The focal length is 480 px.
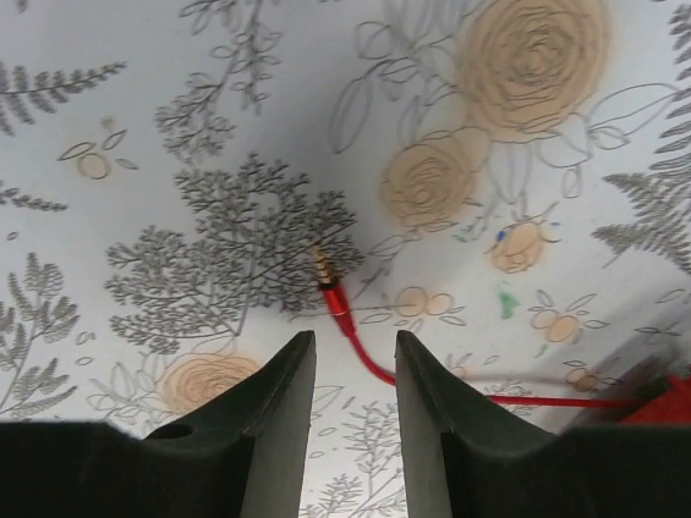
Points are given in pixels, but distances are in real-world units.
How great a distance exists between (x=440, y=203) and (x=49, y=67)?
105 mm

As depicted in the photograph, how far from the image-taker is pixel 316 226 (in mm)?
143

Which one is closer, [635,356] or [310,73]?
[310,73]

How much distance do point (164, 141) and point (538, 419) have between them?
183mm

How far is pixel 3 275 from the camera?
141mm

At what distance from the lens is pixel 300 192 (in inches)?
5.35

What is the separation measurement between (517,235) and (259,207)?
0.08 meters

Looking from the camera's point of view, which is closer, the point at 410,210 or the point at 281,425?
the point at 281,425

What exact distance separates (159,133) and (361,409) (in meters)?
0.12

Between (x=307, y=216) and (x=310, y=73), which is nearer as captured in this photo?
(x=310, y=73)

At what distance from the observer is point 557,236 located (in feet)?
0.50

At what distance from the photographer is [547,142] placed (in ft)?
0.44

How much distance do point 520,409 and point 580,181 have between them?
0.10m

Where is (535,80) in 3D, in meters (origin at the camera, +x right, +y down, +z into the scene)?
(0.050, -0.047, 0.125)

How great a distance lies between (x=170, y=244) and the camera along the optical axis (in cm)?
14.1

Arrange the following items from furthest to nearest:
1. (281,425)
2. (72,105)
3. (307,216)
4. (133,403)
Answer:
(133,403) → (307,216) → (72,105) → (281,425)

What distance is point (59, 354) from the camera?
0.16 metres

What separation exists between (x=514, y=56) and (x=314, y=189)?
0.06 m

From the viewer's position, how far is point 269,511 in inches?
3.09

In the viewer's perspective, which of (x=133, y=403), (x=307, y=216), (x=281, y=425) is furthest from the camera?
(x=133, y=403)

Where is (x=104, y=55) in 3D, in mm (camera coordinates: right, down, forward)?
(-56, -47, 113)

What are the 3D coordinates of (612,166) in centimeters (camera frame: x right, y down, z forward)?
(7.9, -2.7, 14.1)

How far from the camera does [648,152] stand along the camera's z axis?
13.9 cm
